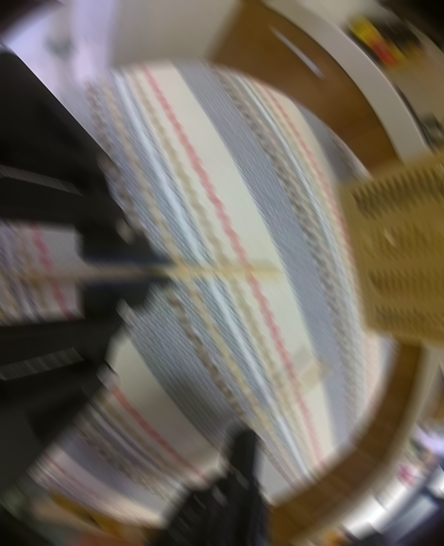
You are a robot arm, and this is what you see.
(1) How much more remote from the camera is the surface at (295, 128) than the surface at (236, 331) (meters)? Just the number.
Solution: 0.029
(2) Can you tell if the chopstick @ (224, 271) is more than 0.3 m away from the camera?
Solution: No.
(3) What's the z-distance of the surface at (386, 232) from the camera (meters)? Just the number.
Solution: 0.150
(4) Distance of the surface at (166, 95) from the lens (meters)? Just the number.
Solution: 0.132
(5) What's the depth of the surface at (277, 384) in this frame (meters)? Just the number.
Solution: 0.160
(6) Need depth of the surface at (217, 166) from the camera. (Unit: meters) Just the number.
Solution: 0.146
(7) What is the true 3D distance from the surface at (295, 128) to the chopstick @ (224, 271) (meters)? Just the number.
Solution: 0.179
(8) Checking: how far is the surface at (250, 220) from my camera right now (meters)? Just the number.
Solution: 0.154
